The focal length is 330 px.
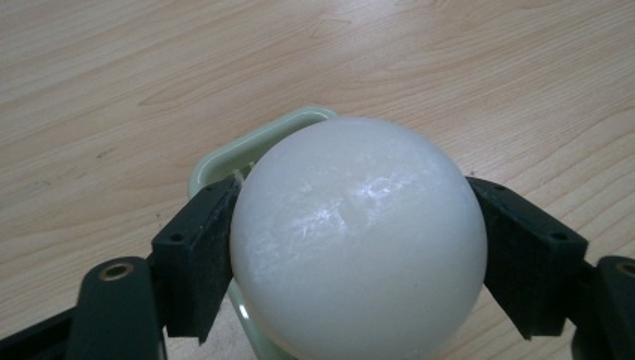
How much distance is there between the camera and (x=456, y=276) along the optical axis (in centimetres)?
7.2

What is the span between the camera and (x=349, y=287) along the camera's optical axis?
6.8 centimetres

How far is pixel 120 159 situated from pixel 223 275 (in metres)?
0.152

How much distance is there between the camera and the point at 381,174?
7.5 centimetres

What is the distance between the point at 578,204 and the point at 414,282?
0.160 metres

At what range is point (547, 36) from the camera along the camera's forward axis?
22.3cm

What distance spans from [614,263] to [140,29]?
0.288m

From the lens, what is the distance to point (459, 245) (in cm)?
7.3

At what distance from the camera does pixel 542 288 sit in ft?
0.223

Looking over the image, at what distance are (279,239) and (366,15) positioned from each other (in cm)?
21.6

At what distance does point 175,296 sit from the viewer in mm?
68

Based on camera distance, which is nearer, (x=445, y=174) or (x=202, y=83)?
(x=445, y=174)

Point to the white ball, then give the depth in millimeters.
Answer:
(358, 240), 69 millimeters

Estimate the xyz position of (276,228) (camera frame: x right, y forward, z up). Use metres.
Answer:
(-0.009, 0.073, -0.011)

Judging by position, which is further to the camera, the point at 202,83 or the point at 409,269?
the point at 202,83

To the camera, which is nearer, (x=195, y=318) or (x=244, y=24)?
(x=195, y=318)

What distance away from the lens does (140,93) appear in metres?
0.214

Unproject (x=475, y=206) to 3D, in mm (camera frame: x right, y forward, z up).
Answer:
(39, 80, -6)
